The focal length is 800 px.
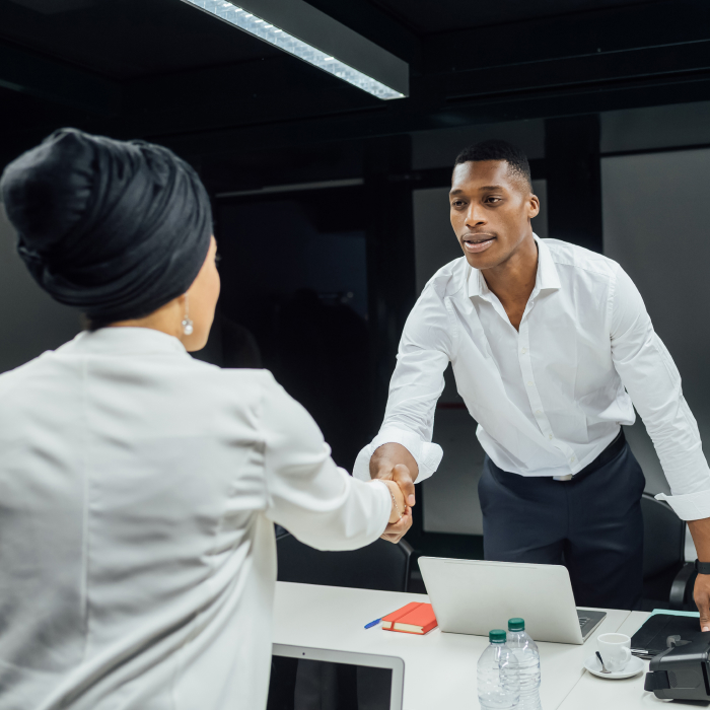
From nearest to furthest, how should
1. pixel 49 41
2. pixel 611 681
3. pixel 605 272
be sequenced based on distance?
pixel 611 681 → pixel 605 272 → pixel 49 41

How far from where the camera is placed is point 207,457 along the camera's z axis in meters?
0.92

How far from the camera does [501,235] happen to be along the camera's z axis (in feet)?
7.74

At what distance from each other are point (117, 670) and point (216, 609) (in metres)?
0.13

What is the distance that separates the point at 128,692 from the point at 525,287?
5.99 ft

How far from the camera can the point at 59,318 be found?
4.66 m

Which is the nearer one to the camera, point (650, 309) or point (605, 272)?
point (605, 272)

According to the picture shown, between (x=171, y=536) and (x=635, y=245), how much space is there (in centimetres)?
374

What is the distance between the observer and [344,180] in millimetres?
4586

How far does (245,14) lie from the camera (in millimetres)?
2547

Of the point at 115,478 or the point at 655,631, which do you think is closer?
the point at 115,478

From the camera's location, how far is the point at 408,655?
1.80 meters

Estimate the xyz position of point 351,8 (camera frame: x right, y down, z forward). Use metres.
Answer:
(-0.01, -1.38, 3.18)

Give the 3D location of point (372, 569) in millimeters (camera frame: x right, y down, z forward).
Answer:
(57, 693, 2588)

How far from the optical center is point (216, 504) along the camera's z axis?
3.05ft

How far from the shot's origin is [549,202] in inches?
162

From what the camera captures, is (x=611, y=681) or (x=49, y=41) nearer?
(x=611, y=681)

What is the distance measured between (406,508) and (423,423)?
0.65 metres

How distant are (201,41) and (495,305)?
84.6 inches

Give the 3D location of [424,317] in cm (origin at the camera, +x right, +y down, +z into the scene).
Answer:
(22, -12, 253)

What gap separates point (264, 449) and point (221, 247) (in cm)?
408

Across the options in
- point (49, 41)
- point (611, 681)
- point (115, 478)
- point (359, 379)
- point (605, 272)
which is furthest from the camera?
point (359, 379)

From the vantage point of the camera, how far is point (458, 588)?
1.83 meters
